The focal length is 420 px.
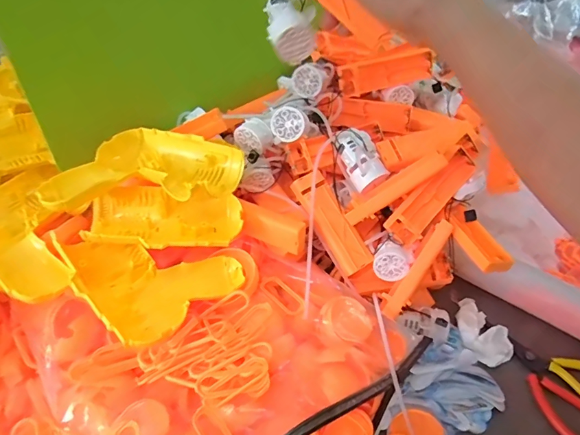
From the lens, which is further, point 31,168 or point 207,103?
point 207,103

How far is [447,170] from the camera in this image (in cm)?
41.0

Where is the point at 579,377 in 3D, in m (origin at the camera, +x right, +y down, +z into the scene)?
(0.288, 0.160, 0.394)

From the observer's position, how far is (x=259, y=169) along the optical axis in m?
0.43

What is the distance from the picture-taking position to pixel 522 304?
0.44 meters

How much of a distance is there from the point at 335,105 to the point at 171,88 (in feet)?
1.04

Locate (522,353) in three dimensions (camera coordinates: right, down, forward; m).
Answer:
(0.237, 0.139, 0.409)

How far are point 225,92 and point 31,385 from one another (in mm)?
462

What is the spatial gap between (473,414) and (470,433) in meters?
0.02

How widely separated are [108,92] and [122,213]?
1.117ft

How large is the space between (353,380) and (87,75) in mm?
582

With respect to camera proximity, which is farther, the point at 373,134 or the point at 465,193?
the point at 373,134

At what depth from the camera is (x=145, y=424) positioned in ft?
1.01

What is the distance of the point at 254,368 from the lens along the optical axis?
0.33m

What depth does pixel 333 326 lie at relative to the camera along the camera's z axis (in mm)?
368

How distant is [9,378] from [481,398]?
41.3 cm

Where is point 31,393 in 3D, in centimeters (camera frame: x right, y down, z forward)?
(-21.3, 14.6, 36.9)

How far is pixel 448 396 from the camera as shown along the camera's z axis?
1.246 feet

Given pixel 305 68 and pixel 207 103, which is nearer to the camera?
pixel 305 68

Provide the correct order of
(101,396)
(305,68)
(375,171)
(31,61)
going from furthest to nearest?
(31,61) > (305,68) > (375,171) > (101,396)

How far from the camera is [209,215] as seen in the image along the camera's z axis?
42.2 centimetres

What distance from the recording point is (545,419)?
0.37m

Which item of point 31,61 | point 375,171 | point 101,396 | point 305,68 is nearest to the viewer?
point 101,396
